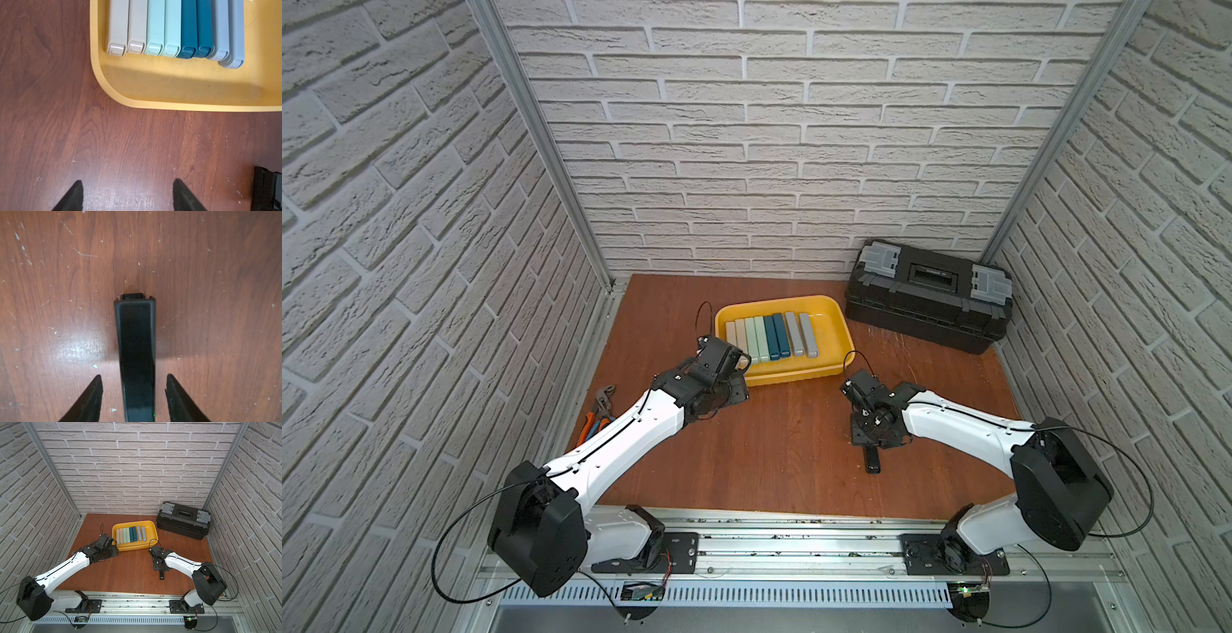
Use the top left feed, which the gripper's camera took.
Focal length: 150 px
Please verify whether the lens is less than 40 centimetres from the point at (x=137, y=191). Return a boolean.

true

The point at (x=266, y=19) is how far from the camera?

approx. 34.0 centimetres

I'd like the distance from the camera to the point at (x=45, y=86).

approx. 19.0 centimetres

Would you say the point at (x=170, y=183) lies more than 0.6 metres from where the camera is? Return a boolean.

false

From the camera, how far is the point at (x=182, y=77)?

approx. 26.4 centimetres

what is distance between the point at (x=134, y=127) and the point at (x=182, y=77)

approx. 11.8 centimetres

